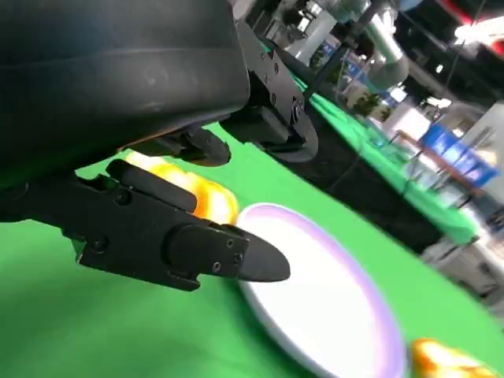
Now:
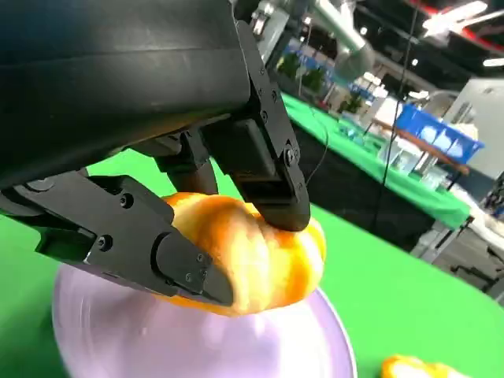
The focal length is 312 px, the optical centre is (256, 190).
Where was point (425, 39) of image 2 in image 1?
[455, 48]
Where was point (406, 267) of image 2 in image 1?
[422, 274]
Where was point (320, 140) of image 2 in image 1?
[354, 149]
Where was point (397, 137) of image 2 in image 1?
[421, 154]
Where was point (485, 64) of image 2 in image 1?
out of view
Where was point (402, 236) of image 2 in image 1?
[412, 244]
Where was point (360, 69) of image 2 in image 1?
[394, 81]
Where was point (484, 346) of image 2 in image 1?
[478, 345]
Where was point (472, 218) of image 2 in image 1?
[476, 238]
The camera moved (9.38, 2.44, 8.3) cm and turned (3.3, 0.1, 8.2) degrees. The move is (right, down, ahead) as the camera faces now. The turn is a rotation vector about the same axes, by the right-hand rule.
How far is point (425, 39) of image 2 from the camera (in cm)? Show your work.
Match in image 1: (455, 48)
Lens distortion: small
With the camera's turn undone = (455, 48) rotated by (-3.3, -0.1, -8.2) degrees = (429, 43)
Shift in x = 429 − 425 = 4 px, too small to triangulate
Depth ≈ 469.8 cm
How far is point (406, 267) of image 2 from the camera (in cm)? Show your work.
Match in image 1: (422, 274)
Lens distortion: small
With the camera's turn undone = (422, 274) rotated by (-3.3, -0.1, -8.2) degrees = (436, 268)
Shift in x = 436 − 406 = 30 px
Pixels from centre = 436 − 256 = 180 px
Depth = (focal length × move right − pixels from centre × move ahead) ÷ shift = (312 × 9.38 − 180 × 8.3) ÷ 30 = (2926.56 − 1494) ÷ 30 = 1432.56 ÷ 30 = 47.8 cm
